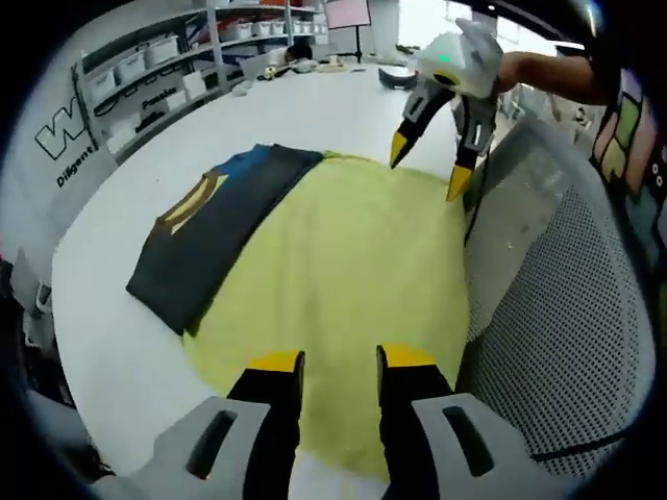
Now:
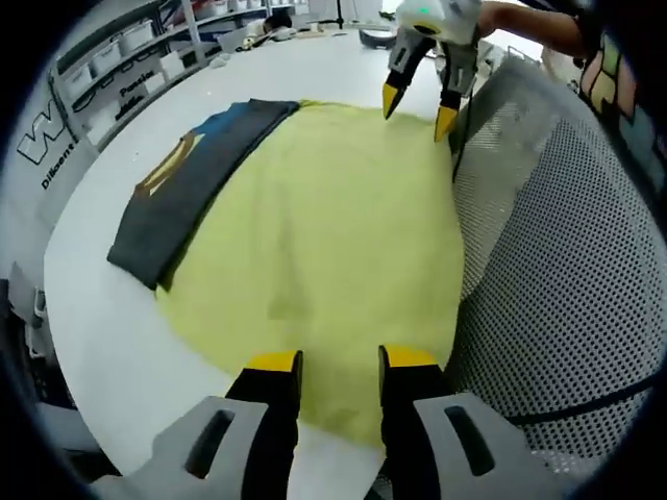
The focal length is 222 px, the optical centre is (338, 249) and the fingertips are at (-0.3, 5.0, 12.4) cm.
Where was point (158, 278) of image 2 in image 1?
[185, 324]
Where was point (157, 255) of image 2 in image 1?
[183, 300]
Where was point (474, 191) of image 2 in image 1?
[483, 255]
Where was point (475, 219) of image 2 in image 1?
[481, 282]
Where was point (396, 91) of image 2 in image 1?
[406, 141]
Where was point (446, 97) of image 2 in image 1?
[462, 155]
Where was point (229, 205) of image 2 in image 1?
[256, 260]
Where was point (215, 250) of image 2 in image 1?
[242, 304]
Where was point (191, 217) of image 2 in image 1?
[217, 265]
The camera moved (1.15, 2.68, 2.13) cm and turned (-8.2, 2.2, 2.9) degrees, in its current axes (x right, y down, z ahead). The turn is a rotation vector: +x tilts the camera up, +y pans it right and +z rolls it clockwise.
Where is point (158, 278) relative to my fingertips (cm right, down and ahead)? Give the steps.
In image 1: (185, 324)
Lens distortion: too large to triangulate
Depth by eye ≈ 15.5 cm
Right of the camera ≈ -16.8 cm
Down from the camera ≈ 2.7 cm
From the fingertips = (right, down, depth) − fingertips = (-16.8, 2.7, 15.5) − (-0.3, 5.0, 12.4) = (-16.5, -2.3, 3.1) cm
Would the fingertips close on that exact spot? no
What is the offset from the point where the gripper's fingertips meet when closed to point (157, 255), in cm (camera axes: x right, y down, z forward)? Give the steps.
In image 1: (183, 300)
Lens distortion: too large to triangulate
Depth by eye ≈ 16.5 cm
Right of the camera ≈ -17.9 cm
Down from the camera ≈ 0.6 cm
From the fingertips = (right, down, depth) − fingertips = (-17.9, 0.6, 16.5) − (-0.3, 5.0, 12.4) = (-17.6, -4.4, 4.1) cm
Would the fingertips close on that exact spot? no
